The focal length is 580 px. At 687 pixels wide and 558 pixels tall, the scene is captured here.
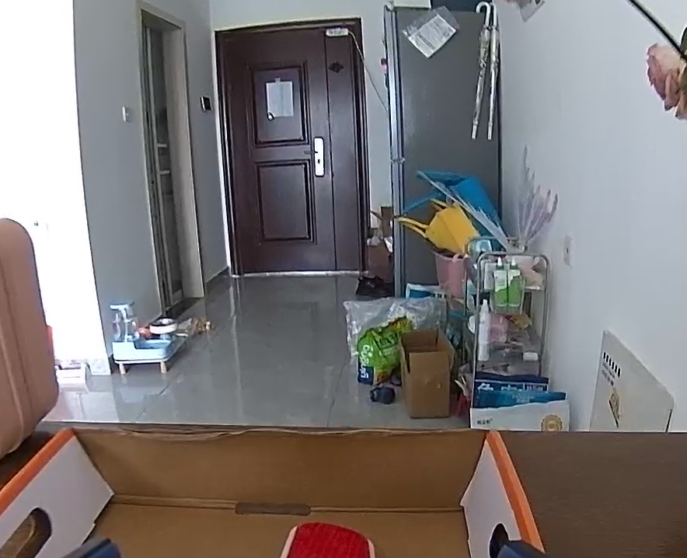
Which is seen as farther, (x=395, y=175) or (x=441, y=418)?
(x=395, y=175)

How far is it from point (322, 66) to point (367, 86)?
15.27 inches

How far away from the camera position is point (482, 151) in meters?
2.86

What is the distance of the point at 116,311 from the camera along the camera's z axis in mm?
2834

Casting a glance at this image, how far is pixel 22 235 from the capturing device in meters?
0.52

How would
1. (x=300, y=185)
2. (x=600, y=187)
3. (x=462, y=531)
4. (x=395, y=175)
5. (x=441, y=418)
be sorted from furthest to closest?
1. (x=300, y=185)
2. (x=395, y=175)
3. (x=441, y=418)
4. (x=600, y=187)
5. (x=462, y=531)

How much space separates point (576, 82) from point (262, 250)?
3555 mm

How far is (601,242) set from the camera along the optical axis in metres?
1.43

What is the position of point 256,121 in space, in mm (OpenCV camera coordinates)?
(-691, -1315, 4620)

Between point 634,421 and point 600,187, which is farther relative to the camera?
point 600,187

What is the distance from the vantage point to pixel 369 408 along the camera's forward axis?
92.40 inches

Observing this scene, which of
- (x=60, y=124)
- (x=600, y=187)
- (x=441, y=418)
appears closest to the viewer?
(x=600, y=187)

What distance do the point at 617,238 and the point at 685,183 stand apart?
1.247 feet

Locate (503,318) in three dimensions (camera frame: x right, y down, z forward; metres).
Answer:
(0.537, 0.118, 1.893)

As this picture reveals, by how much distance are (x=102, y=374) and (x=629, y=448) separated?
2.77 meters

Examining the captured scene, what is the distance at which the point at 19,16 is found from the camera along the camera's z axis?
237.2 centimetres

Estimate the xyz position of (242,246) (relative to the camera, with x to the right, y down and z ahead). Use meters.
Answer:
(-0.847, -0.285, 4.857)

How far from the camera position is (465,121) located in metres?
2.83

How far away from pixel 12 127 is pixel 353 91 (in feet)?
8.91

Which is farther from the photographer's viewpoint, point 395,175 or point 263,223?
point 263,223

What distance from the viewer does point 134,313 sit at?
3.13 meters

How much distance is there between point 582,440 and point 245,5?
4644 mm

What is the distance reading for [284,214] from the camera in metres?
4.76
